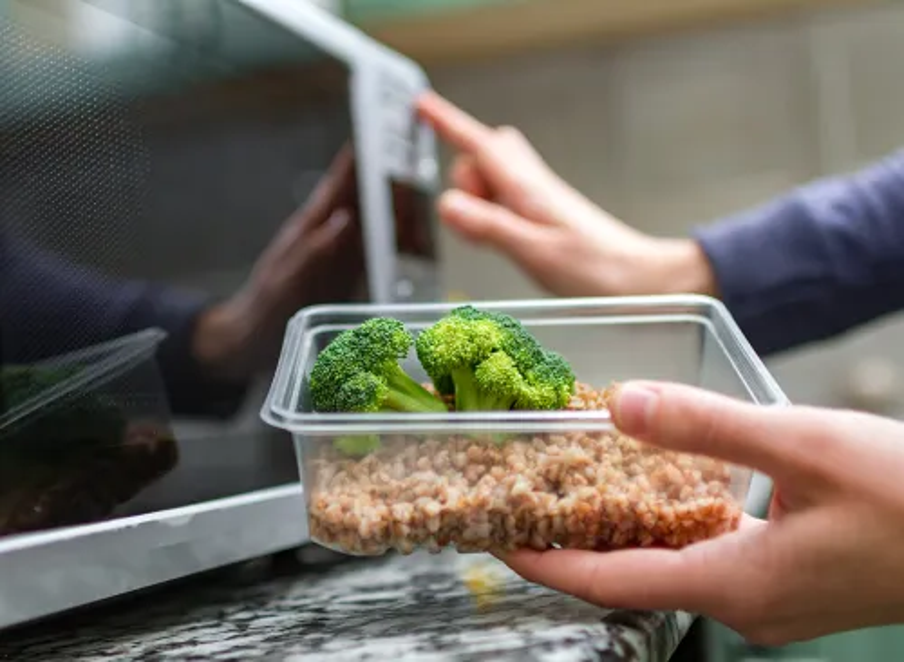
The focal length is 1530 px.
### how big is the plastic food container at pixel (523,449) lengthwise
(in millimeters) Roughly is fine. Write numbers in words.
one hundred sixty-five millimetres

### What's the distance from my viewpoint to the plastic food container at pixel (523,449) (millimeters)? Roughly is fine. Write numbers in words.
five hundred sixteen millimetres

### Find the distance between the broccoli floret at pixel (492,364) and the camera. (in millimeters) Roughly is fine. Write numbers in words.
five hundred thirty-three millimetres

